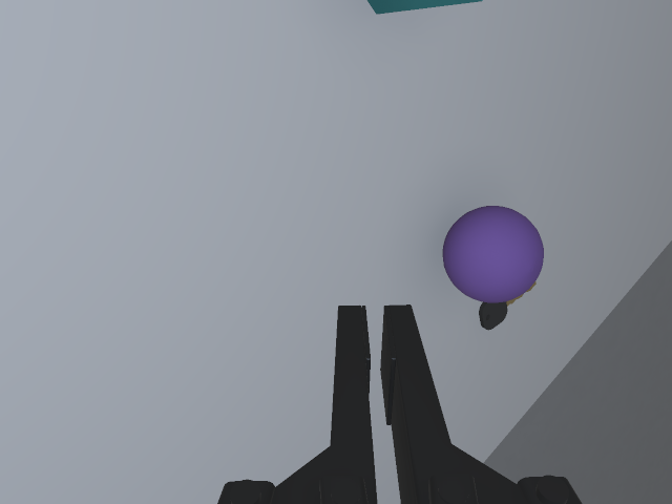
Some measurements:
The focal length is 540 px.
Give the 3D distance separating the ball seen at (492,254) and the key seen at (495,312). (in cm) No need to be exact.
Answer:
About 10 centimeters.
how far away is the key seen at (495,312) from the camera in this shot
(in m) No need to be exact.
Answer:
About 0.37 meters.
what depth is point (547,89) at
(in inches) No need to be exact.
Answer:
About 14 inches.
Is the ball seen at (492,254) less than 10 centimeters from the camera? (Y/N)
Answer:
N.
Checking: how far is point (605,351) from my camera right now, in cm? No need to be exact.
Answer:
About 196 centimeters.
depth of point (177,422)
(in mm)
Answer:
About 270 millimeters.
